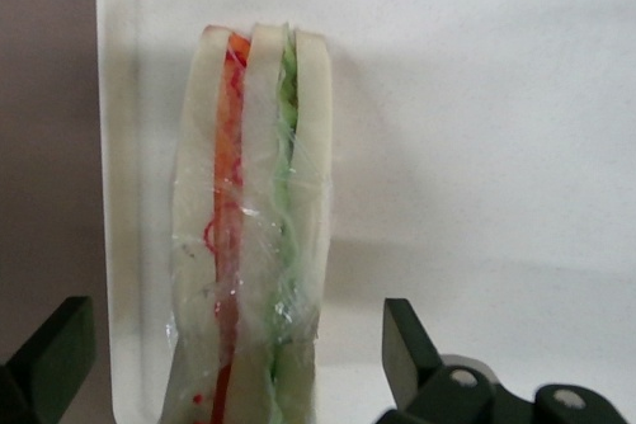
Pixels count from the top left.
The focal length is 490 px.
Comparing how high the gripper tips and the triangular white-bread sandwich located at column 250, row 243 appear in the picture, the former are lower.
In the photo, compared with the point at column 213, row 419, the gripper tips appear higher.
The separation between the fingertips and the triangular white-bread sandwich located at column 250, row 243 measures 0.028 m.
